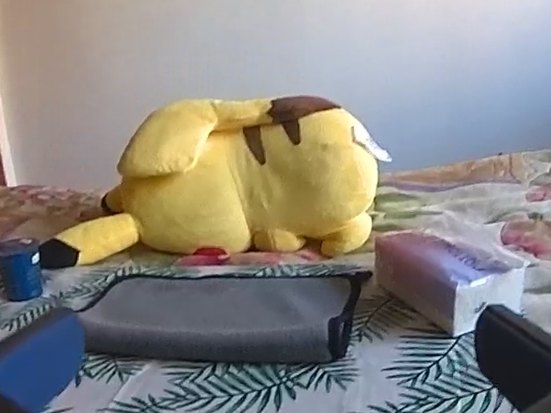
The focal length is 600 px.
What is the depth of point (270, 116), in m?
0.861
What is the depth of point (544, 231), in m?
0.784
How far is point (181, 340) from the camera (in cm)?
53.7
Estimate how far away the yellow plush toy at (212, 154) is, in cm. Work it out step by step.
Actual size ≈ 21.6 cm
Edge pixels: (210, 100), (217, 247)
Size in pixels = √((217 - 210)² + (247 - 100)²) = 147 px
Distance = focal length · actual size / size in pixels = 600 · 21.6 / 147 = 88.2 cm
